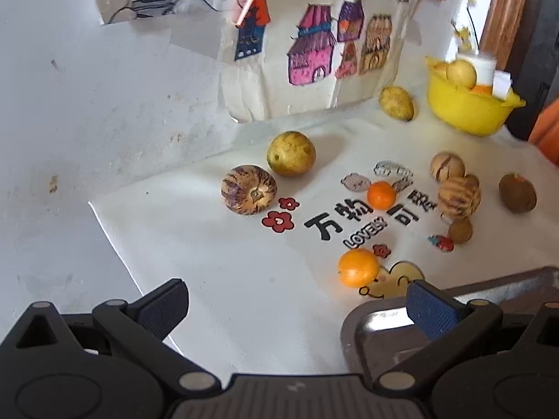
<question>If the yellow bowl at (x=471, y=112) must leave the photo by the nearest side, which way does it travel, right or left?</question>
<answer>Right</answer>
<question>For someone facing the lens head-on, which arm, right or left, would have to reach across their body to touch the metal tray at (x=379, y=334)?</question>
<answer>Right</answer>
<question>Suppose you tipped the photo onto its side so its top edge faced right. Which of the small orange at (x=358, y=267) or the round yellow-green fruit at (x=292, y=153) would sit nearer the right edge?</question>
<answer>The round yellow-green fruit</answer>
